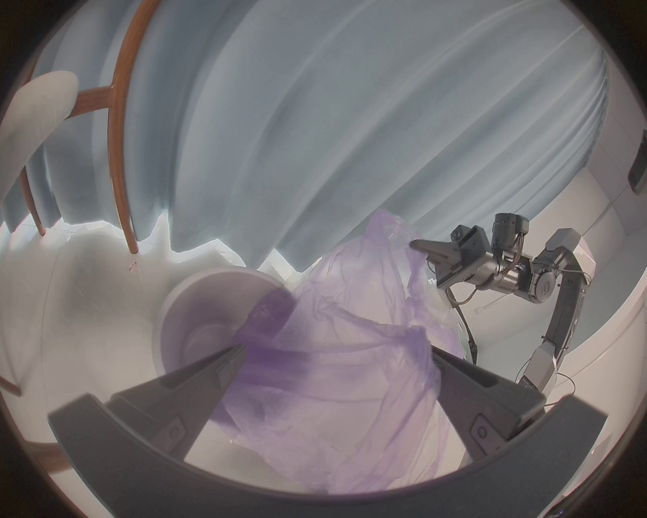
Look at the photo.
Query: How far from the spot at (x=180, y=192) is the spot at (x=196, y=308) (cm)? A rough figure will do.
Result: ~22cm
Query: The spot at (x=396, y=135) to the spot at (x=205, y=148), how far (cm)? A rough figure will do.
Result: ~38cm
Query: Answer this for the image: the spot at (x=440, y=269) closer to the camera than the spot at (x=396, y=135)?
Result: yes
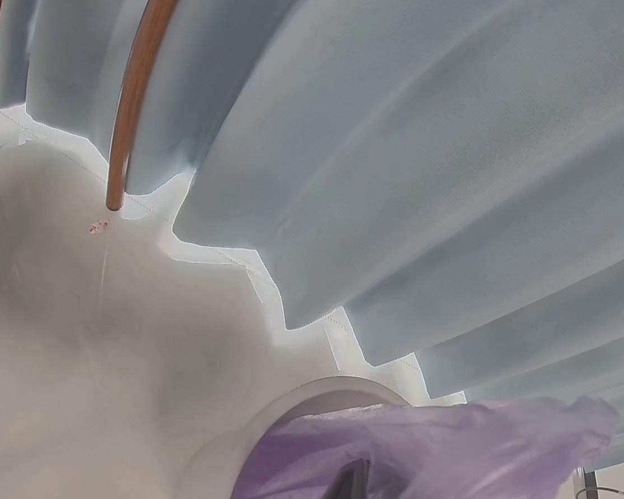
Query: How far from the spot at (x=235, y=60) is the spot at (x=167, y=473) (cm)? A rough figure will do.
Result: ~51cm
Query: The spot at (x=290, y=217) to the spot at (x=273, y=145), how far (cm)? A rough figure will do.
Result: ~14cm
Query: Answer this for the image: the spot at (x=290, y=217) closer to the camera than the spot at (x=235, y=60)?
Result: no
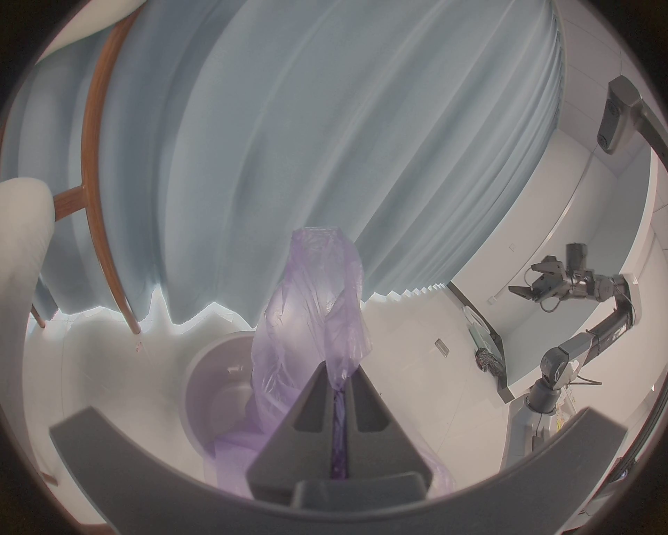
Query: How far from the spot at (x=209, y=359) is the spot at (x=276, y=212) (cm)? A rough figure will do.
Result: ~28cm
Query: The spot at (x=484, y=377) to the spot at (x=271, y=210), how far (cm)? A rough figure will do.
Result: ~162cm
Query: Answer this for the image: the spot at (x=484, y=377) closer to the camera than the spot at (x=209, y=359)?
Result: no
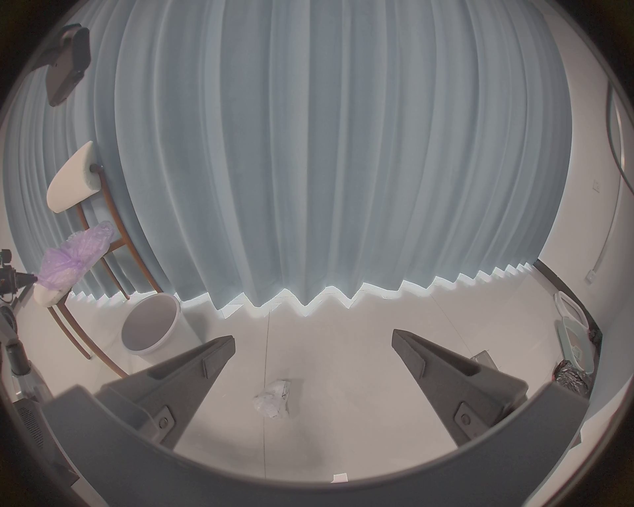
Query: How far from the spot at (x=413, y=139) is the spot at (x=237, y=120) (cm)? A rough figure will do.
Result: ~49cm
Query: The spot at (x=438, y=251) to the spot at (x=459, y=189), how far (cm)? A rough figure will do.
Result: ~27cm
Query: Answer this for the image: the spot at (x=404, y=381) closer to the camera than the spot at (x=385, y=119)?
Result: no
